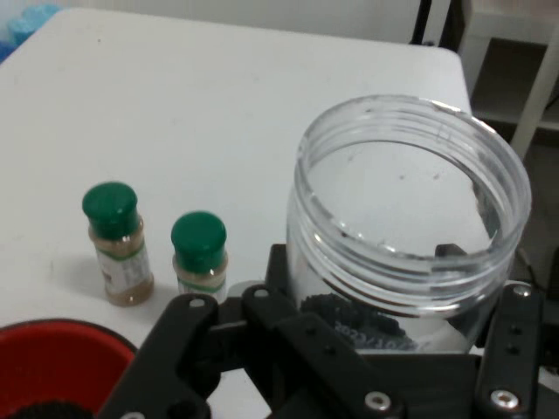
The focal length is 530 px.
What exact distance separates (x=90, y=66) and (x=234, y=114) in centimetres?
21.3

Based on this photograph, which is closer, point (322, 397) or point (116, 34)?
point (322, 397)

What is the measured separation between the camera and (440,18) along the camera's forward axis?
1097 millimetres

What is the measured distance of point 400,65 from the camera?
2.379ft

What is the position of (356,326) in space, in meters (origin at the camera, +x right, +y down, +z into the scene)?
(0.021, 0.033, 0.147)

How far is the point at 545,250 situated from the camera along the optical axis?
4.054 ft

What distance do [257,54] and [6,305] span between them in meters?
0.463

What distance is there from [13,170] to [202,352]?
1.575 feet

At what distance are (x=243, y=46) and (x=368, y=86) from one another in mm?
190

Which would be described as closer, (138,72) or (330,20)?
(138,72)

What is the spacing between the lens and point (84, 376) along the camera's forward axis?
35.2 centimetres

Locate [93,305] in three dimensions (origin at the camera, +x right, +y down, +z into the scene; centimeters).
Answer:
(-14.9, 7.7, 42.7)

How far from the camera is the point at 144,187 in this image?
0.528 meters

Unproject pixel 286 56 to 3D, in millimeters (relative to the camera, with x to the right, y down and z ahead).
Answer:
(10, -211, 731)

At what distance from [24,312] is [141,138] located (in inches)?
9.25

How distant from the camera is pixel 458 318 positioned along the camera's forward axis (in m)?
0.144

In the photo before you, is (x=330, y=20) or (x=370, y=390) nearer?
(x=370, y=390)

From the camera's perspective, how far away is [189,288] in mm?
364

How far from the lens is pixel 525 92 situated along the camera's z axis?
1318mm

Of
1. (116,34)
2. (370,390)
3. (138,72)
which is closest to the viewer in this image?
(370,390)

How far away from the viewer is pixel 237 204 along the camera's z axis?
1.695 ft

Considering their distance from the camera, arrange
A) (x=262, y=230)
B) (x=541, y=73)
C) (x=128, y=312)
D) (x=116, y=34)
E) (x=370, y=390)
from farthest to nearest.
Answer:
(x=541, y=73) > (x=116, y=34) > (x=262, y=230) > (x=128, y=312) > (x=370, y=390)

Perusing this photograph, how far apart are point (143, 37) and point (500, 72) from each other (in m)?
0.994
